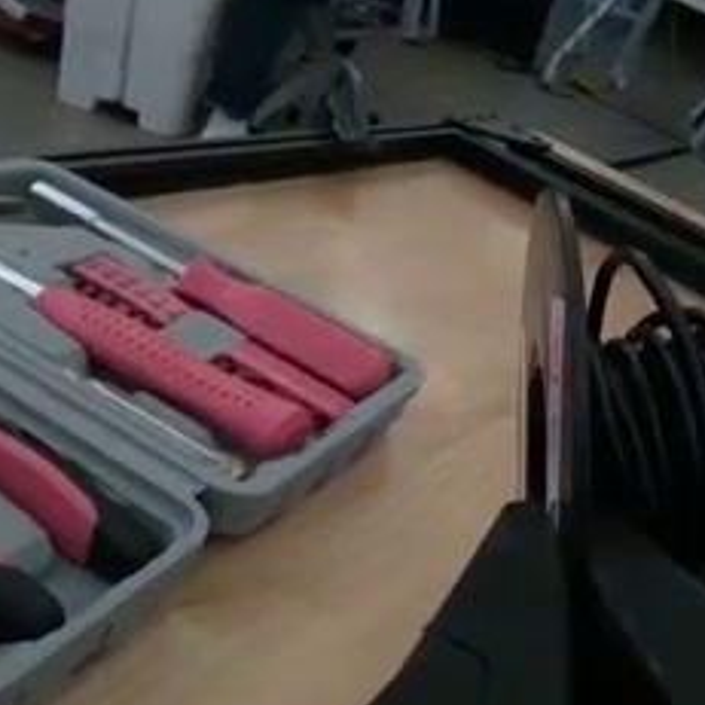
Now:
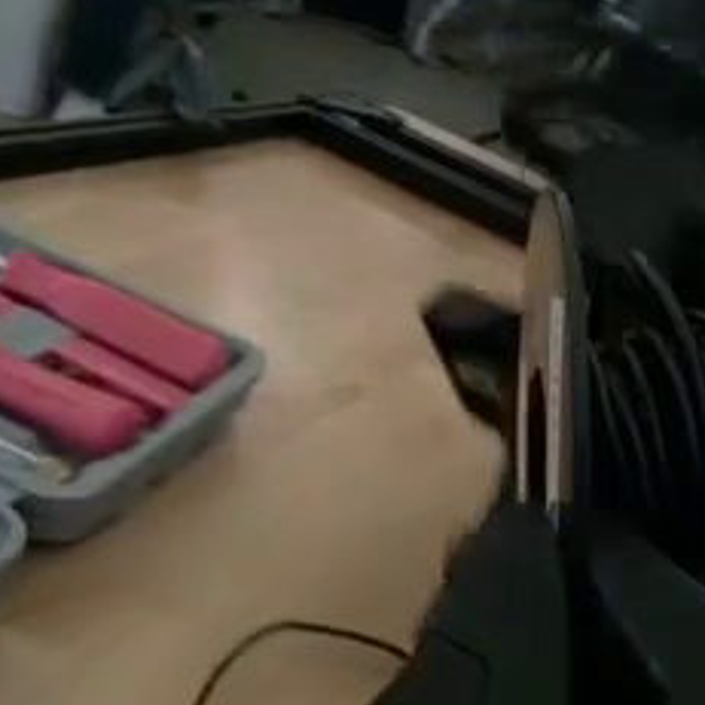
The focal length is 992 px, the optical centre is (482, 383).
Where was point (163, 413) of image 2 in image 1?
[328, 419]
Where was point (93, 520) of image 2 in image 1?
[262, 516]
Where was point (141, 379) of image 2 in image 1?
[308, 386]
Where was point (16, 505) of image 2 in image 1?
[199, 497]
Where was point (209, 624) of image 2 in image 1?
[368, 624]
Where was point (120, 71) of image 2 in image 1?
[263, 94]
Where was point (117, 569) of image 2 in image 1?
[284, 565]
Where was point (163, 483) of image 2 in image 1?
[325, 486]
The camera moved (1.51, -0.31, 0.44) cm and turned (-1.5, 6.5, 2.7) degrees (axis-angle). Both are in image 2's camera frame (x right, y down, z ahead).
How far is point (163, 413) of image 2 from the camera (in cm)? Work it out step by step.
Match in image 1: (328, 419)
Lens distortion: small
Without the rotation = (328, 419) rotated by (1.5, -6.5, -2.7) degrees = (212, 404)
Disparity in x = 212 − 163 = 49 px
Pixels from centre = 212 − 482 = -270 px
Depth = (focal length × move right − pixels from centre × move ahead) ÷ disparity = (992 × 1.51 − (-270) × 0.44) ÷ 49 = (1497.92 − (-118.8)) ÷ 49 = 1616.72 ÷ 49 = 33.0 cm
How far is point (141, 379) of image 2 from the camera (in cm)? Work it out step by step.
Match in image 1: (308, 386)
Lens distortion: small
Without the rotation = (308, 386) rotated by (1.5, -6.5, -2.7) degrees = (189, 371)
Disparity in x = 189 − 141 = 48 px
Pixels from centre = 189 − 482 = -293 px
Depth = (focal length × move right − pixels from centre × move ahead) ÷ disparity = (992 × 1.51 − (-293) × 0.44) ÷ 48 = (1497.92 − (-128.92)) ÷ 48 = 1626.84 ÷ 48 = 33.9 cm
